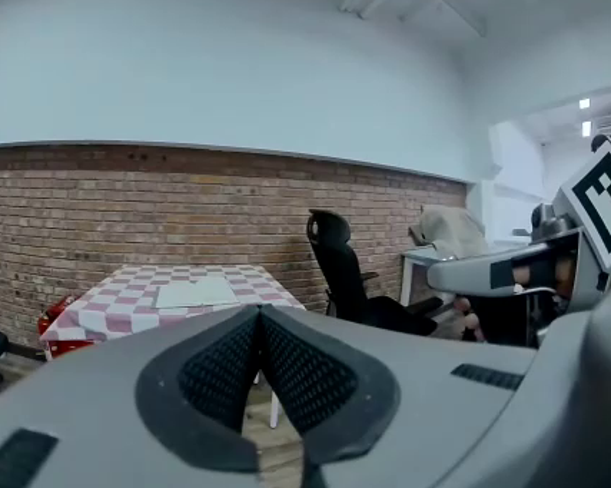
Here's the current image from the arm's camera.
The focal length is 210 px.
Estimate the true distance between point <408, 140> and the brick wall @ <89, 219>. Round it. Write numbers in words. Two hundred thirty centimetres.
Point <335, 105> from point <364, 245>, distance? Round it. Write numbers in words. One hundred three centimetres.
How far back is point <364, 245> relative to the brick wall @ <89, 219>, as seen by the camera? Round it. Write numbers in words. Eighty-five centimetres.
